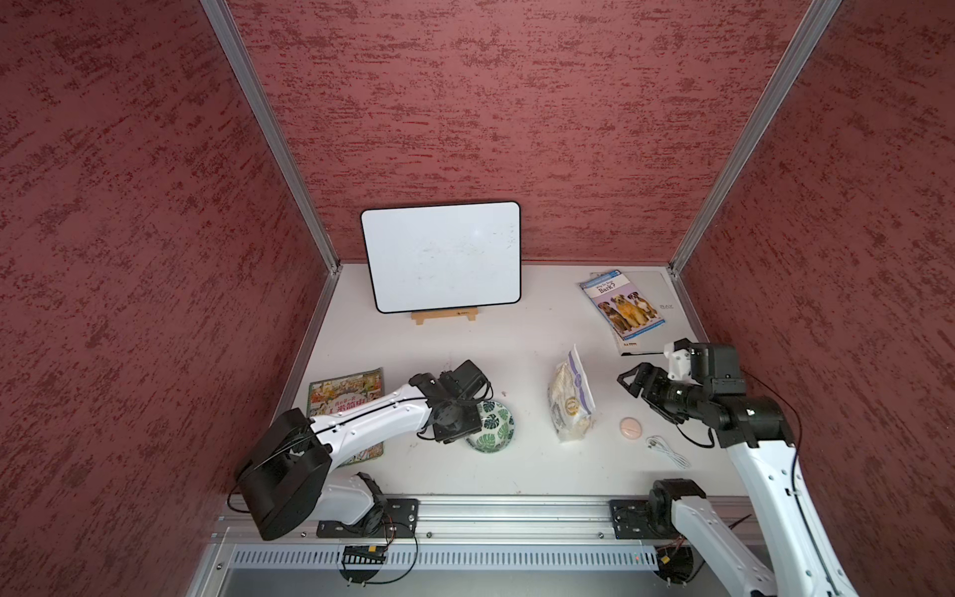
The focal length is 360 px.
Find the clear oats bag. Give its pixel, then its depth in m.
(572, 405), 0.767 m
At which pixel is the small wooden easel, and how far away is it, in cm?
(471, 313), 106.9 cm
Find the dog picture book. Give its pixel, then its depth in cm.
(631, 316), 106.4 cm
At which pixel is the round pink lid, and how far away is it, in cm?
(630, 427), 87.1 cm
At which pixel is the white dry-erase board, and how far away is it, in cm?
(428, 257), 97.5 cm
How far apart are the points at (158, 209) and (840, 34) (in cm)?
129.6
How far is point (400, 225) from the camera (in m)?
0.932
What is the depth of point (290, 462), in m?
0.467
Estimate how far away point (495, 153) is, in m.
0.961
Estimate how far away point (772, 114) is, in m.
0.858
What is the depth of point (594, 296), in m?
1.118
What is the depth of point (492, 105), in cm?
86.5
